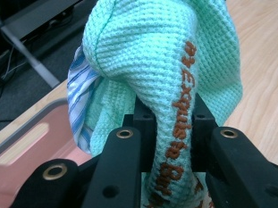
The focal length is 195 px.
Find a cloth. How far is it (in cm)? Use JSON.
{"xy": [159, 67], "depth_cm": 8.1}
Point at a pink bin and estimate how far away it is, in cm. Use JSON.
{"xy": [11, 161], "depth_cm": 28.6}
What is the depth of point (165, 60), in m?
0.081
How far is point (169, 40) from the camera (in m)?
0.082
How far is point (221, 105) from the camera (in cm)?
12.4
